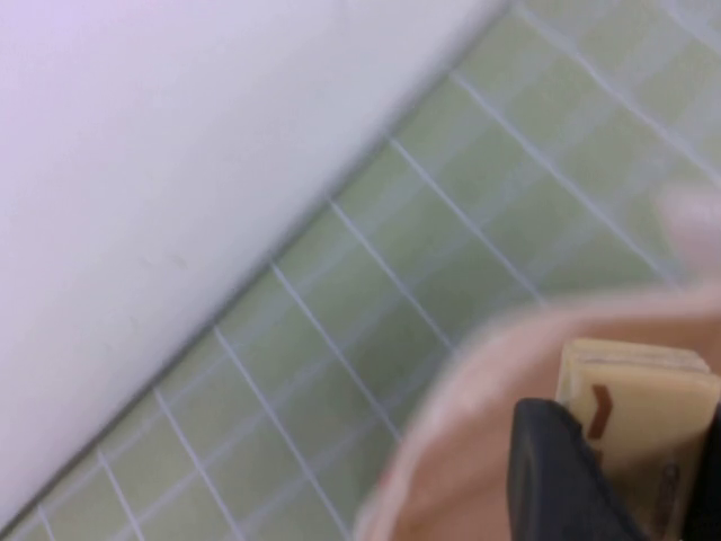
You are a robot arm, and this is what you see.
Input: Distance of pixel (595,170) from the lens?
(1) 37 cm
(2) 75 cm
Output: (1) 37 cm
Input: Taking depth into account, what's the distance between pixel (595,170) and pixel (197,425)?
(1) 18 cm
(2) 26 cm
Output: (2) 26 cm
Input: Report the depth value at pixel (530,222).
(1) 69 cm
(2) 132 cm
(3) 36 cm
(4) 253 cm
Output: (3) 36 cm
